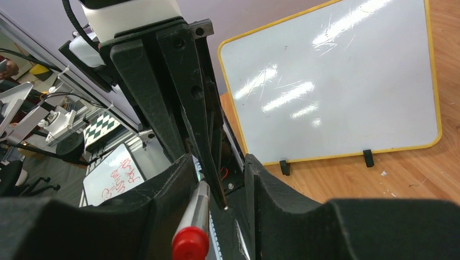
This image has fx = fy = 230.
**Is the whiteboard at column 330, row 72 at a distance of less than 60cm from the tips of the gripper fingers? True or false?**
True.

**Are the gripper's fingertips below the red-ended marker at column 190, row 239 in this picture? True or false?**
False.

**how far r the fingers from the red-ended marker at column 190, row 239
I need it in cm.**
8.3cm.

